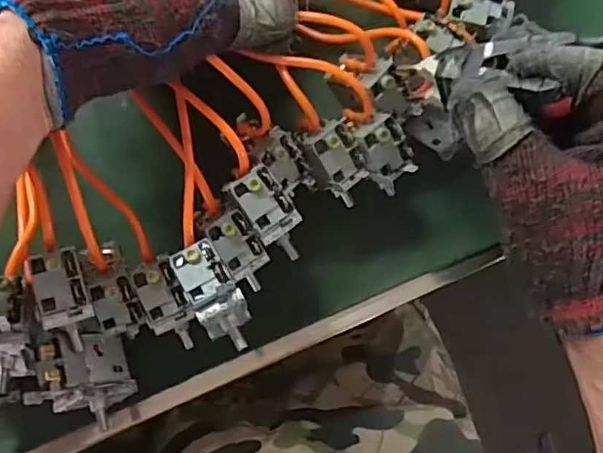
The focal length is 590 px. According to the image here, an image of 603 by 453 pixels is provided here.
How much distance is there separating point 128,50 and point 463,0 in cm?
19.7

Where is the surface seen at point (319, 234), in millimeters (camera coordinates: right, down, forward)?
(11, 5, 362)

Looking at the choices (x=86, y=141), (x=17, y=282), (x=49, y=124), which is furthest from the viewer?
(x=86, y=141)

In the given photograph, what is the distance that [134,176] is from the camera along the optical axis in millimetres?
390

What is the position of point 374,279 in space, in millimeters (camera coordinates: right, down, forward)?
(45, 33, 367)

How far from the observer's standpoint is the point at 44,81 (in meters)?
0.26

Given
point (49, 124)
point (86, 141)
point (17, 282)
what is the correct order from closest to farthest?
point (49, 124) → point (17, 282) → point (86, 141)

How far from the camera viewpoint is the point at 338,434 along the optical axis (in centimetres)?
38.7

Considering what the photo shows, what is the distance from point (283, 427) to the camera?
384mm

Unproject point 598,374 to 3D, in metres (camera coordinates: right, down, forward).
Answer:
(0.150, 0.075, 0.297)

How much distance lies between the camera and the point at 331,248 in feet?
1.19

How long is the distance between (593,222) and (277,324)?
18.0 cm

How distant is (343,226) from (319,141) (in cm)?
6.4

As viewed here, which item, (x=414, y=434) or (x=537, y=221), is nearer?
(x=537, y=221)

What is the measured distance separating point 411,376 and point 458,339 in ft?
1.01

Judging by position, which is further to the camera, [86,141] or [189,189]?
[86,141]

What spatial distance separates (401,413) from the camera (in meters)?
0.41

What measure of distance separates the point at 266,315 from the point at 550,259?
0.16 meters

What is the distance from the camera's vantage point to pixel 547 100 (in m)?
0.28

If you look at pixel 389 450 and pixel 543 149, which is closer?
pixel 543 149

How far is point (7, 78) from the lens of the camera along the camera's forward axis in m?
0.24

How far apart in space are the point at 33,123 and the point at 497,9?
10.35 inches

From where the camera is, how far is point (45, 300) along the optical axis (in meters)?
0.29
